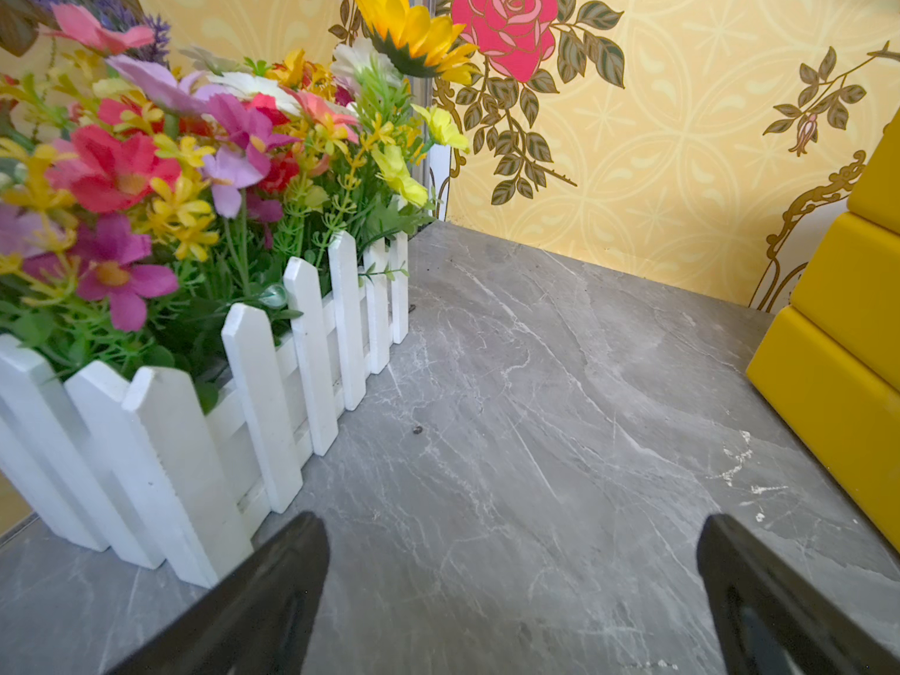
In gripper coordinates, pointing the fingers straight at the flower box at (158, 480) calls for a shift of 0.12 metres to the left and 0.02 metres down.
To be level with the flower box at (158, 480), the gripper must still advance 0.03 metres.
